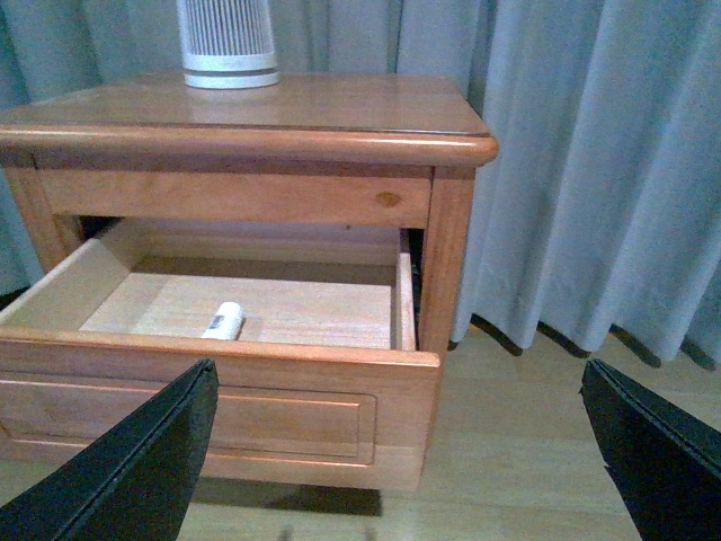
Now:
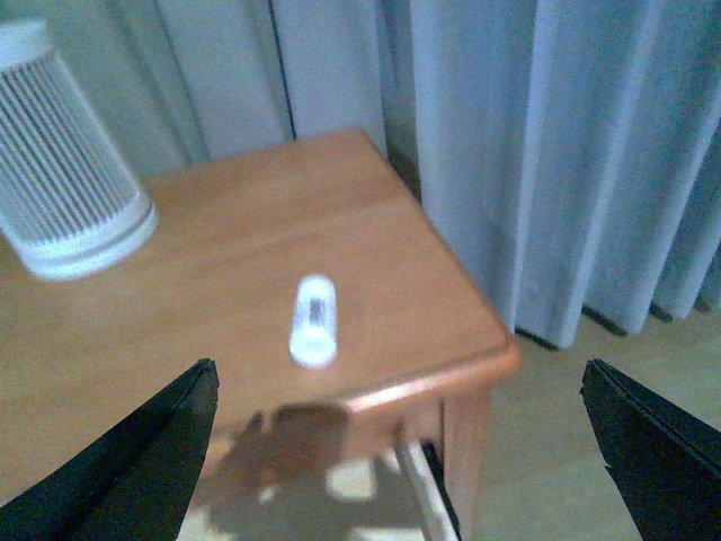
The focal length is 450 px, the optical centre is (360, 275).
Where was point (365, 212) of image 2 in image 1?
[425, 95]
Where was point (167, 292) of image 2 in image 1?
[269, 98]
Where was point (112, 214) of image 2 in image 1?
[252, 53]
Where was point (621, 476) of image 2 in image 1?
on the gripper
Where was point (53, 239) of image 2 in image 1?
[208, 55]
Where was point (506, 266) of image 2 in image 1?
[543, 234]
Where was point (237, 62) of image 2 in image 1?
out of view
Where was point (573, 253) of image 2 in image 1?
[613, 247]
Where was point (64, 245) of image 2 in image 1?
[213, 61]
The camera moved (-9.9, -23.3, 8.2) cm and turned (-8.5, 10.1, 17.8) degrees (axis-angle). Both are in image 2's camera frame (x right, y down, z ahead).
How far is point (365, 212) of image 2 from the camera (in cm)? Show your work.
Same point in image 1: (425, 95)
Lens distortion: small
Corrected for the turn = (425, 95) rotated by (8.5, -10.1, -17.8) degrees = (275, 13)
Disparity in y = 13 - 212 = -199 px
Pixels from centre = 13 - 275 = -262 px
Depth = (focal length * move down - pixels from centre * move ahead) / disparity = (450 * (-23.3) - (-262) * 8.2) / (-199) = (-10485 - (-2148.4)) / (-199) = -8336.6 / (-199) = 41.9 cm
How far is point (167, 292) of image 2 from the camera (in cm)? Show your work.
Same point in image 1: (269, 98)
Lens distortion: small
Corrected for the turn = (269, 98) rotated by (8.5, -10.1, -17.8) degrees = (104, 57)
Disparity in y = 57 - 292 = -235 px
Pixels from centre = 57 - 275 = -218 px
Depth = (focal length * move down - pixels from centre * move ahead) / disparity = (450 * (-23.3) - (-218) * 8.2) / (-235) = (-10485 - (-1787.6)) / (-235) = -8697.4 / (-235) = 37.0 cm
